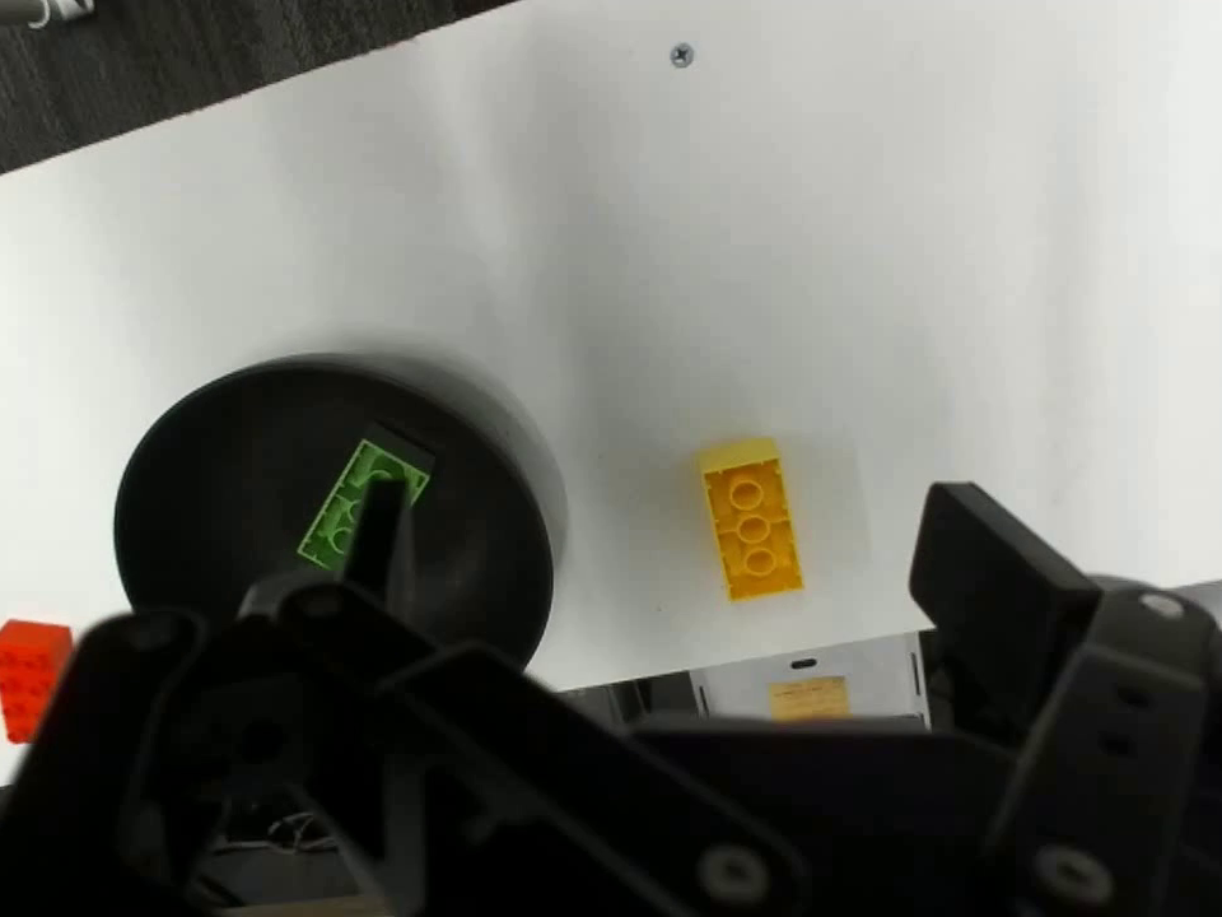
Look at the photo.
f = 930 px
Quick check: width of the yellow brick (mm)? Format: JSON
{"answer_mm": 33}

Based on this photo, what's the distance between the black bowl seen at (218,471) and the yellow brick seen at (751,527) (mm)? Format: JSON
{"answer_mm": 226}

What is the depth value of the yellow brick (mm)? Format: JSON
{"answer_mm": 394}

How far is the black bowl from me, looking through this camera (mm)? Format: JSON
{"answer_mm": 395}

